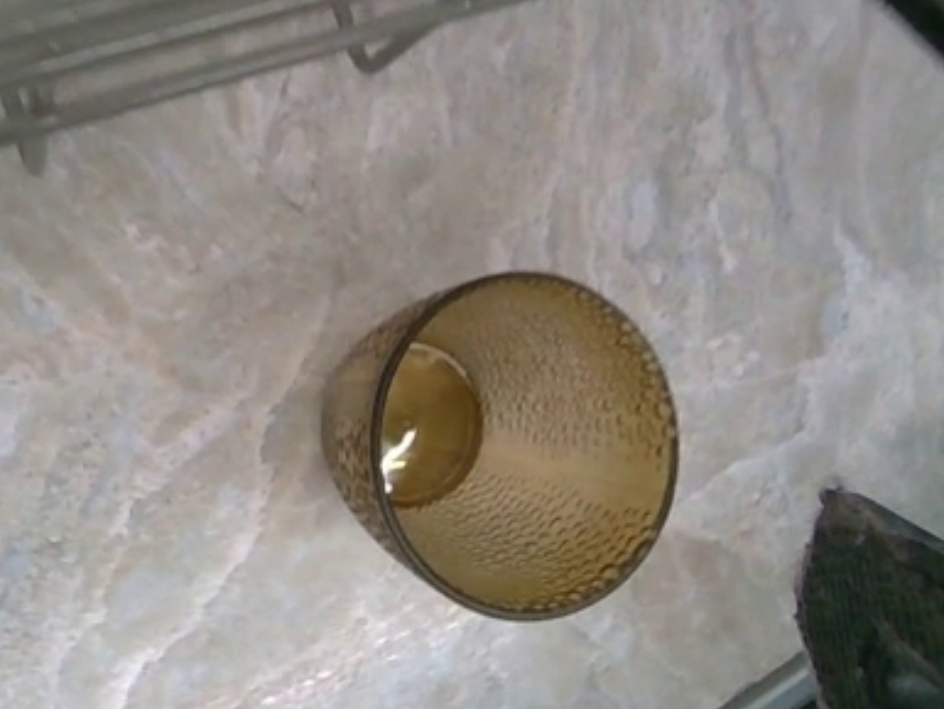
On which side of the amber cup do the gripper's jaws appear in the photo, left or right?
Left
Would a 8.3 cm forward shift leave the gripper's fingertips beyond the amber cup? Yes or no?
No
